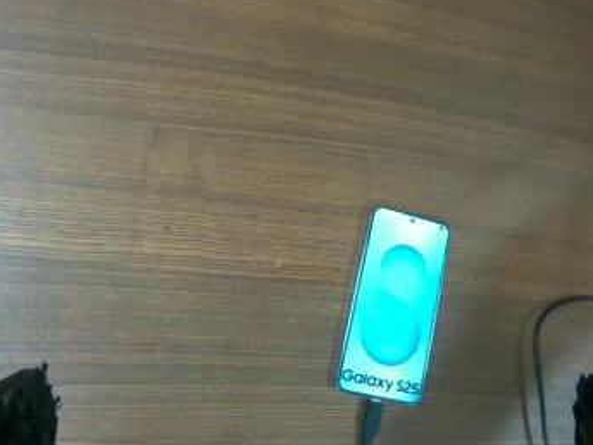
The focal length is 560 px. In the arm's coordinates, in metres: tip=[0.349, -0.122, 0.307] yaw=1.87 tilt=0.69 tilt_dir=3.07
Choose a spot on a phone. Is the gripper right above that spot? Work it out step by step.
Phone: at (404, 259)
Where the gripper would land: (195, 330)
Offset right in the image ~ 0.159 m
Offset up in the image ~ 0.055 m
Image right, in the arm's axes = (cos(yaw), sin(yaw)) = (cos(1.87), sin(1.87)) = (-0.295, 0.956)
Image up, in the arm's axes = (-sin(yaw), cos(yaw)) = (-0.956, -0.295)
Move = offset right * image right + offset up * image up = 0.159 * (-0.295, 0.956) + 0.055 * (-0.956, -0.295) = (-0.099, 0.136) m
Target = tip + move = (0.349, -0.122) + (-0.099, 0.136) = (0.250, 0.014) m
Length of the move = sqrt((-0.099)**2 + 0.136**2) = 0.168 m
Lined up (within 0.02 m)? 0.168 >= 0.02, so no
